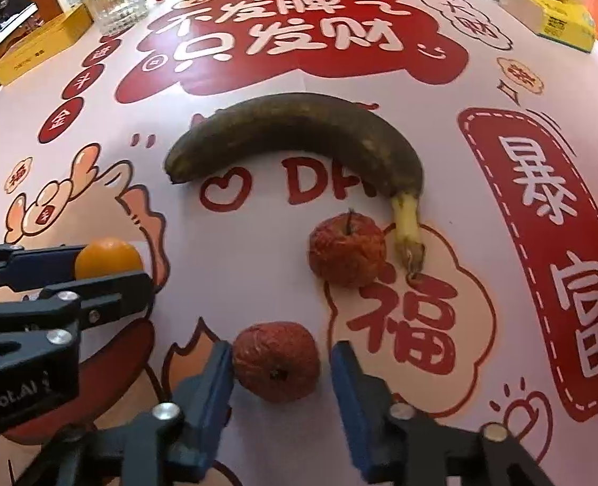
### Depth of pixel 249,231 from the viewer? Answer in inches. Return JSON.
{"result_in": 6.1}

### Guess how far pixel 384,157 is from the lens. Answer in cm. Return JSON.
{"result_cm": 14.3}

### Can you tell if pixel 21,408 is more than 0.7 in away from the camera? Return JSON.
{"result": true}

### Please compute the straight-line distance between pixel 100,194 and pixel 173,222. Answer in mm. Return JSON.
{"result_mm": 66}

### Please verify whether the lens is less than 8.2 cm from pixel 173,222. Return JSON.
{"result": false}

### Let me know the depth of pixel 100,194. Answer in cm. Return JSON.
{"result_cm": 17.7}

